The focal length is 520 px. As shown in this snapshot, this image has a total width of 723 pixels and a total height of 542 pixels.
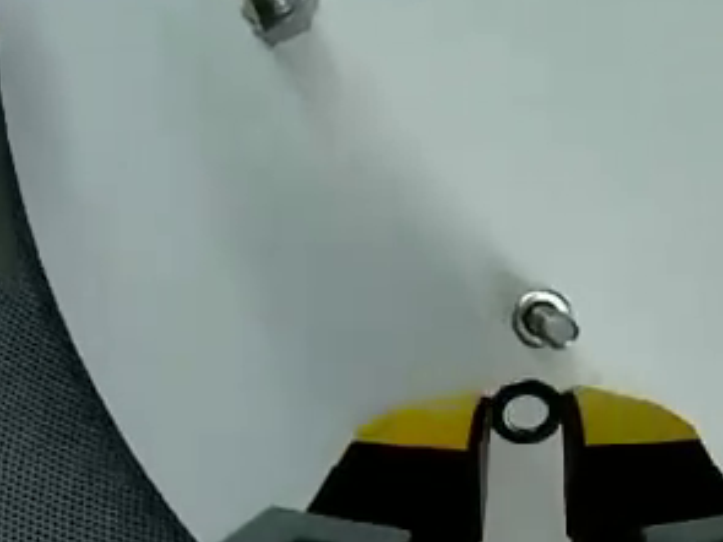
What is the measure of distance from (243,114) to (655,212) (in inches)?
6.67

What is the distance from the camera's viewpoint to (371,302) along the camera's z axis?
191mm

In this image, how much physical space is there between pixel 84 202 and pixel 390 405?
0.172 m

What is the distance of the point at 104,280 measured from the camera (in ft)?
0.735

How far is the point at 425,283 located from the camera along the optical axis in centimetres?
18.6

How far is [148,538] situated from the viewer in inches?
8.54

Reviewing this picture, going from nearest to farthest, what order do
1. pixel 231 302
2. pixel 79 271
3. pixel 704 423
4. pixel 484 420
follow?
1. pixel 484 420
2. pixel 704 423
3. pixel 231 302
4. pixel 79 271

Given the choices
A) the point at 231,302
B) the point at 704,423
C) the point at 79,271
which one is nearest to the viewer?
the point at 704,423

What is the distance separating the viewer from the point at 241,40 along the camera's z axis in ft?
0.693

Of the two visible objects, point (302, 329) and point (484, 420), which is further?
point (302, 329)

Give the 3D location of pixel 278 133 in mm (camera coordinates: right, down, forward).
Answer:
(-35, -54, 204)

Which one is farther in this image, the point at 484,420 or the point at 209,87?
the point at 209,87

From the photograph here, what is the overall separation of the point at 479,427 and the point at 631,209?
0.115 meters

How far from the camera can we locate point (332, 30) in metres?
0.200

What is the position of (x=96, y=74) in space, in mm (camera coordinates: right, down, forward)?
(-146, -91, 235)

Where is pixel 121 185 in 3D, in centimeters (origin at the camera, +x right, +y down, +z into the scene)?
(-11.5, -3.3, 22.4)

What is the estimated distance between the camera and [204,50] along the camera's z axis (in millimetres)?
216

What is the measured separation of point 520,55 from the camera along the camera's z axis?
180 mm

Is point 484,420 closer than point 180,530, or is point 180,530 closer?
point 484,420

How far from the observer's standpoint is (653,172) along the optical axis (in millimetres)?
166

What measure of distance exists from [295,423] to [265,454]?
0.021m

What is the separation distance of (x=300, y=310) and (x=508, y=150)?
0.324 ft

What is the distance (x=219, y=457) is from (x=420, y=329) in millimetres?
105
